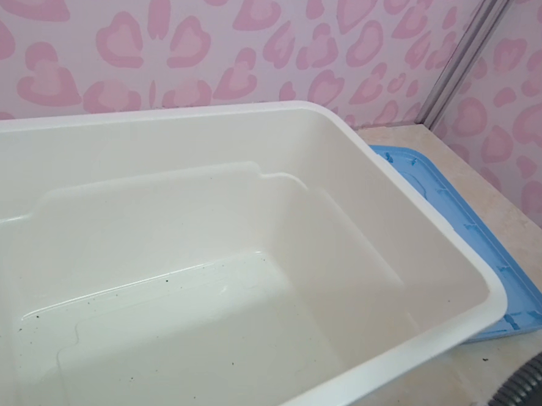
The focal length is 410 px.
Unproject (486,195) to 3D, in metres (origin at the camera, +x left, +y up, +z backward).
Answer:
(-0.364, 0.008, -0.744)

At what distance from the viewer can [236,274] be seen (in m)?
0.45

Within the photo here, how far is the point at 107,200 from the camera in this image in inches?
12.78

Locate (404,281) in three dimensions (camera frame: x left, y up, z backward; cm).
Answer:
(-10.6, -6.1, -34.1)

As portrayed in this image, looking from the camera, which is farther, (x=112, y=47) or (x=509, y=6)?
(x=509, y=6)

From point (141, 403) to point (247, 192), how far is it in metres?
0.21

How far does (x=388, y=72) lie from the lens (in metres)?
0.78

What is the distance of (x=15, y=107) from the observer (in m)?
0.47

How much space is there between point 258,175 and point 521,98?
0.60 m

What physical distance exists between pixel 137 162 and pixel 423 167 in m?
0.55

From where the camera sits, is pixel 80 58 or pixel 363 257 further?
pixel 80 58

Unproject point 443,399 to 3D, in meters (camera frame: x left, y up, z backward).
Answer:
(-0.173, -0.188, -0.420)

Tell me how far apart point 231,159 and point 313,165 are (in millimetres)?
85

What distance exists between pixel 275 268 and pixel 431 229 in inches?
7.65

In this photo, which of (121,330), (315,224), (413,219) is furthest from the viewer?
(315,224)

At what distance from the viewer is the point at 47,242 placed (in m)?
0.31

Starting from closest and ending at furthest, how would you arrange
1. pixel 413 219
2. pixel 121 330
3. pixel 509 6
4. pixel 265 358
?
pixel 413 219, pixel 121 330, pixel 265 358, pixel 509 6

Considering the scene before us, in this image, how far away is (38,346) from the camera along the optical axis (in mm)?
324

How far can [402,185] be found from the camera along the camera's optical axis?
0.34m

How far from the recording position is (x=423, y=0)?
28.00 inches

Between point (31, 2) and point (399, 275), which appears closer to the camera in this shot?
point (399, 275)

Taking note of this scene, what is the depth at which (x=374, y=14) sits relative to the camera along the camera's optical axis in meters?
0.68

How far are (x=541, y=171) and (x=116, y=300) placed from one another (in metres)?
0.75
